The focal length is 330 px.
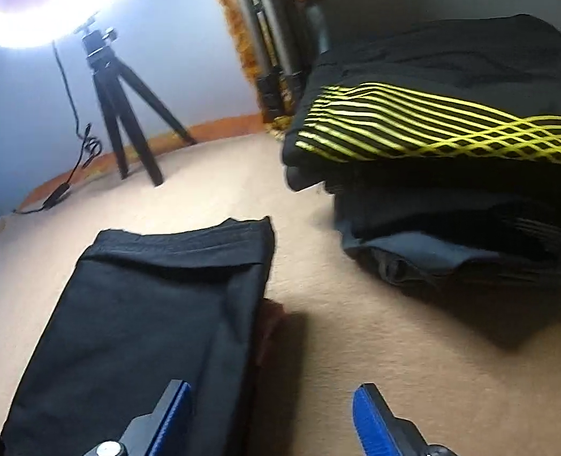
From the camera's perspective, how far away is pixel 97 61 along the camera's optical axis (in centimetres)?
29.7

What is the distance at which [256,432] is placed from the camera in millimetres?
152

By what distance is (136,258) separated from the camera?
20.5 cm

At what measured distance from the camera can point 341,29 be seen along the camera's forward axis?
316 mm

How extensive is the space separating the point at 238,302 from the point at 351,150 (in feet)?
0.33

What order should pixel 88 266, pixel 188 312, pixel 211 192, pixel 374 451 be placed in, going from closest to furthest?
pixel 374 451, pixel 188 312, pixel 88 266, pixel 211 192

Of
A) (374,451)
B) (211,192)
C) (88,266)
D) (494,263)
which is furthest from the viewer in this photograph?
(211,192)

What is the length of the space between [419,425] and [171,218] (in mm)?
276

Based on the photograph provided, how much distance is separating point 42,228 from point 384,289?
0.49 meters

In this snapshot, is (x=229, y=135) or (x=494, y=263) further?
(x=229, y=135)

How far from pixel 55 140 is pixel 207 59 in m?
0.37

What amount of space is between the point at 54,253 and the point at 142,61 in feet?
0.94

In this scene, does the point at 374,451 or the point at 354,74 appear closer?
the point at 374,451

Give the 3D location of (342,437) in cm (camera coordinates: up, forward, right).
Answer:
(-10.4, 14.2, 3.3)

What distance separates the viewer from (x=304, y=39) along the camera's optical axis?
0.998 ft

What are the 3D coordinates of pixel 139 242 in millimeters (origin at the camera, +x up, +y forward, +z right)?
(-7, 220, -99)

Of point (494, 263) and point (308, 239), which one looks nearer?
point (494, 263)

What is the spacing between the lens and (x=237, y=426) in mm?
123

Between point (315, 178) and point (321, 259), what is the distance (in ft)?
0.19

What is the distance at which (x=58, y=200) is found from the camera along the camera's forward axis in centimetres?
47.3

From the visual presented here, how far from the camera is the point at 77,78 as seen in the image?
1.399 feet

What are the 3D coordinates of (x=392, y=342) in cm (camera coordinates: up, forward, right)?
(-6.3, 17.5, 6.5)

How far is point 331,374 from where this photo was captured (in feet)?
0.55
